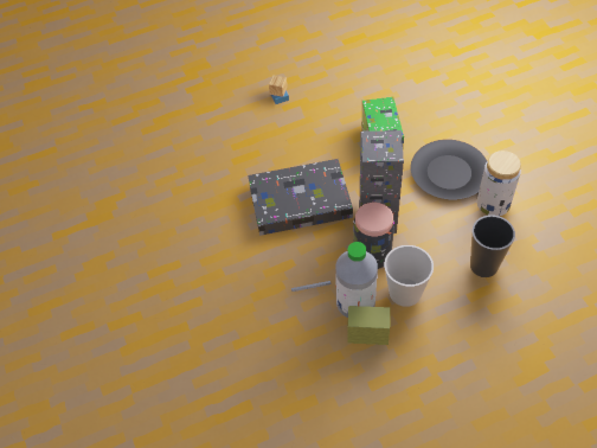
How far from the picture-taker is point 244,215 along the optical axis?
1.475 metres

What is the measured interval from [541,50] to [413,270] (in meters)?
0.692

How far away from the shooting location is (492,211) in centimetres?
142.4

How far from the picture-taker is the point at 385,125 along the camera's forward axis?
148.9 cm

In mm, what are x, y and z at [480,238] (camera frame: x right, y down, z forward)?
(329, 27, 1351)

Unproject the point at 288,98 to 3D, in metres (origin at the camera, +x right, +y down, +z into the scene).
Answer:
(-0.022, -0.276, 1.646)

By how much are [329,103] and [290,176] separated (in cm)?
24.5

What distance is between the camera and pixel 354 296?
126.2 cm

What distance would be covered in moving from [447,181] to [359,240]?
279 mm

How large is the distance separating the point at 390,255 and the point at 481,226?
0.573ft

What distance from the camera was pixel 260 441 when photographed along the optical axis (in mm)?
1207

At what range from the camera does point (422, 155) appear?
60.01 inches

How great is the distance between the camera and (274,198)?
4.767ft

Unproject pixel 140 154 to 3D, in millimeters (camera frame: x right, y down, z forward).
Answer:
(-336, -147, 1582)

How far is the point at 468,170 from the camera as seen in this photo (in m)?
1.507

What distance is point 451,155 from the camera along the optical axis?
1.531 metres

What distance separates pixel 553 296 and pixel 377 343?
33.1cm
